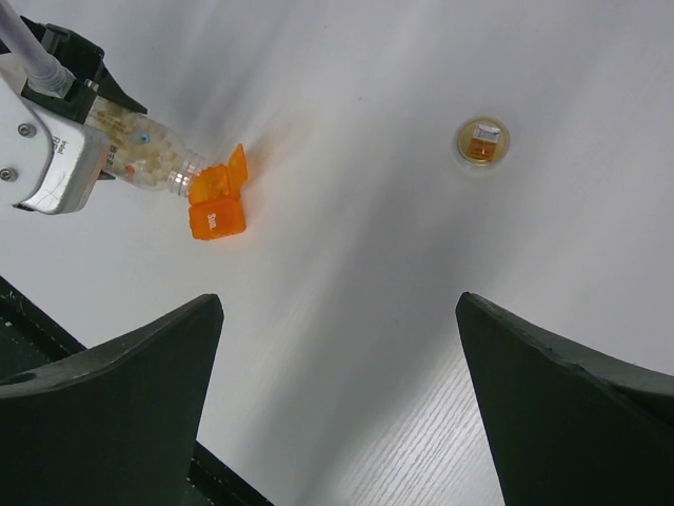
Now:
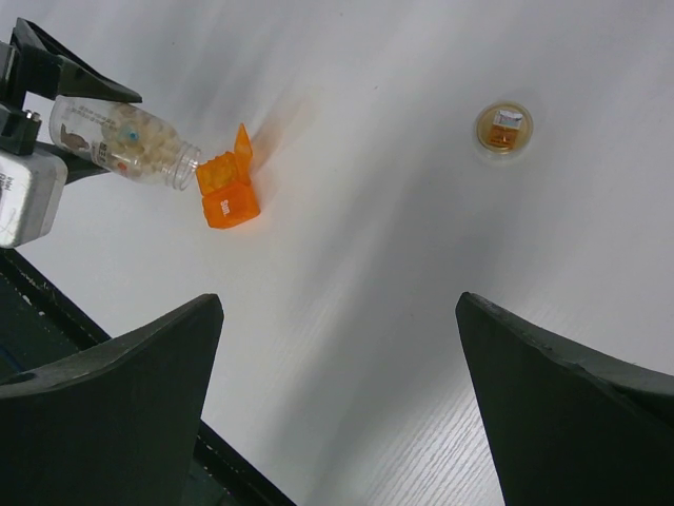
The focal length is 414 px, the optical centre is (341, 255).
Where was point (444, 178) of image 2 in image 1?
[426, 188]
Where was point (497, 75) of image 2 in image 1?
[475, 91]
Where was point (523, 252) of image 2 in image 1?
[501, 259]
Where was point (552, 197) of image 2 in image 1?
[527, 207]
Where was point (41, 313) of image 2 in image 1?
[8, 324]
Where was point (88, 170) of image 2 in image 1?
moved
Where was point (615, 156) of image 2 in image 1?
[583, 169]
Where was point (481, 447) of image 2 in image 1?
[464, 446]
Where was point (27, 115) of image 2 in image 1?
moved
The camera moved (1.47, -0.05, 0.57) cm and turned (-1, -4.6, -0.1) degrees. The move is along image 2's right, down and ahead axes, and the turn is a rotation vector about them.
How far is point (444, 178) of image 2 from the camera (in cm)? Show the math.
Same point in image 1: (426, 188)
Lens distortion: small
Without the rotation = (426, 188) rotated by (1, 4.6, 0.1) degrees = (462, 179)
Disparity in x = 462 - 444 = 18 px
Pixels from centre = 462 - 341 = 121 px
Depth = (focal length × move right - pixels from centre × move ahead) / disparity = (414 × 1.47 - 121 × 0.57) / 18 = (608.58 - 68.97) / 18 = 539.61 / 18 = 30.0 cm
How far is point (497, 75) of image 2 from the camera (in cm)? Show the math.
Same point in image 1: (475, 91)
Lens distortion: small
Without the rotation = (475, 91) rotated by (1, 4.6, 0.1) degrees = (514, 78)
Disparity in x = 514 - 497 = 17 px
Pixels from centre = 514 - 341 = 173 px
Depth = (focal length × move right - pixels from centre × move ahead) / disparity = (414 × 1.47 - 173 × 0.57) / 17 = (608.58 - 98.61) / 17 = 509.97 / 17 = 30.0 cm
